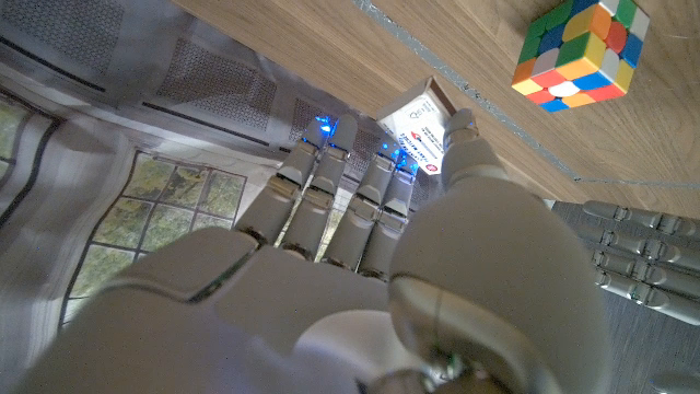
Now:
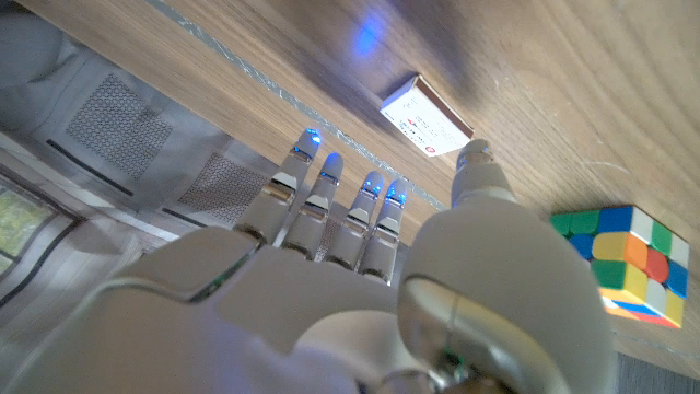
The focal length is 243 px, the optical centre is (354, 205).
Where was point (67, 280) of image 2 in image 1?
[71, 178]
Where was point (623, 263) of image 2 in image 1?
[588, 33]
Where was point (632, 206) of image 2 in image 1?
out of view
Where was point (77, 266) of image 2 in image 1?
[75, 165]
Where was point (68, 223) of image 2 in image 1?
[48, 123]
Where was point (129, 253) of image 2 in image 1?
[122, 152]
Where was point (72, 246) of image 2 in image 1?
[62, 146]
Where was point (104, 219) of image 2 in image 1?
[84, 118]
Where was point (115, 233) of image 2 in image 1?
[101, 132]
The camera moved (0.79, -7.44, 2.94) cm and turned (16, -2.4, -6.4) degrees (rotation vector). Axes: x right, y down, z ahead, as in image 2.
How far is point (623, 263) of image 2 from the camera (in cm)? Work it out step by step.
Match in image 1: (588, 33)
Lens distortion: small, but non-square pixels can throw off triangulation
Depth by eye ≈ 15.2 cm
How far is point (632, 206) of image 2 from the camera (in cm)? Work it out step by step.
Match in image 1: out of view, so can't triangulate
Depth by eye ≈ 16.1 cm
